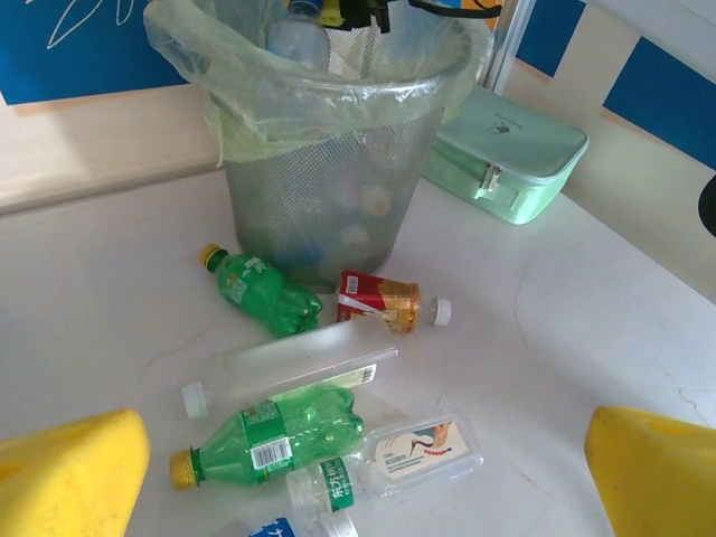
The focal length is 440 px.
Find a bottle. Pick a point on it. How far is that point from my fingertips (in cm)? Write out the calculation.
Where the fingertips would meet: at (366, 431), depth ≈ 9.4 cm
Bottle: at (270, 439), depth ≈ 35.2 cm
Ahead = object depth − fingertip depth = 35.2 − 9.4 = 25.8 cm
Right of the fingertips ≈ -7.3 cm
Down from the fingertips ≈ 10.3 cm
Straight-line distance = √(ahead² + right² + down²) = √(25.8² + (-7.3)² + 10.3²) = 28.7 cm
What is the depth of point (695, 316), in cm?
59.9
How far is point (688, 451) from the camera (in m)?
0.069
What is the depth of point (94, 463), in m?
0.078
